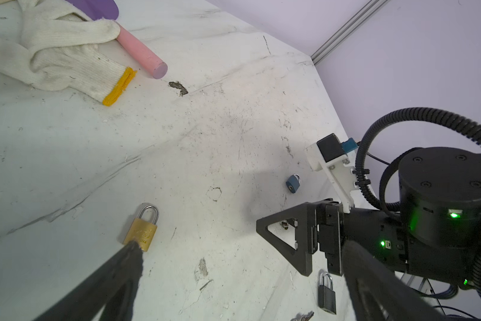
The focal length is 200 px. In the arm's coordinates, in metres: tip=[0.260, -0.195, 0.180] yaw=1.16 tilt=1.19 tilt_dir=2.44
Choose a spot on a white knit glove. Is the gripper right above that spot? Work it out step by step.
White knit glove: at (56, 59)
Going straight down, the gripper lands at: (146, 278)
Gap right in the picture ~ -0.153 m
Gap up in the picture ~ 0.189 m
Picture right, in the arm's axes = (cos(yaw), sin(yaw)) = (cos(1.16), sin(1.16)) = (0.399, 0.917)
Picture up, in the arm's axes = (-sin(yaw), cos(yaw)) = (-0.917, 0.399)
Move = gap right * picture right + gap up * picture up = -0.153 * (0.399, 0.917) + 0.189 * (-0.917, 0.399) = (-0.234, -0.065) m
New position = tip + move = (0.260, -0.195) + (-0.234, -0.065) = (0.026, -0.260) m
Distance to move = sqrt((-0.234)**2 + (-0.065)**2) = 0.243 m
Lined up (within 0.02 m)? 0.243 >= 0.02, so no
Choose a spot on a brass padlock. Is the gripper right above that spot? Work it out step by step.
Brass padlock: at (141, 230)
Going straight down, the gripper lands at: (146, 278)
Gap right in the picture ~ -0.018 m
Gap up in the picture ~ 0.038 m
Picture right, in the arm's axes = (cos(yaw), sin(yaw)) = (cos(1.16), sin(1.16)) = (0.399, 0.917)
Picture up, in the arm's axes = (-sin(yaw), cos(yaw)) = (-0.917, 0.399)
Move = gap right * picture right + gap up * picture up = -0.018 * (0.399, 0.917) + 0.038 * (-0.917, 0.399) = (-0.042, -0.001) m
New position = tip + move = (0.260, -0.195) + (-0.042, -0.001) = (0.218, -0.196) m
Distance to move = sqrt((-0.042)**2 + (-0.001)**2) = 0.042 m
Lined up (within 0.02 m)? 0.042 >= 0.02, so no
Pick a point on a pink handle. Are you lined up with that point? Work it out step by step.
Pink handle: at (134, 46)
Going straight down, the gripper lands at: (146, 278)
Gap right in the picture ~ -0.094 m
Gap up in the picture ~ 0.250 m
Picture right, in the arm's axes = (cos(yaw), sin(yaw)) = (cos(1.16), sin(1.16)) = (0.399, 0.917)
Picture up, in the arm's axes = (-sin(yaw), cos(yaw)) = (-0.917, 0.399)
Move = gap right * picture right + gap up * picture up = -0.094 * (0.399, 0.917) + 0.250 * (-0.917, 0.399) = (-0.267, 0.014) m
New position = tip + move = (0.260, -0.195) + (-0.267, 0.014) = (-0.007, -0.181) m
Distance to move = sqrt((-0.267)**2 + 0.014**2) = 0.267 m
Lined up (within 0.02 m)? 0.267 >= 0.02, so no
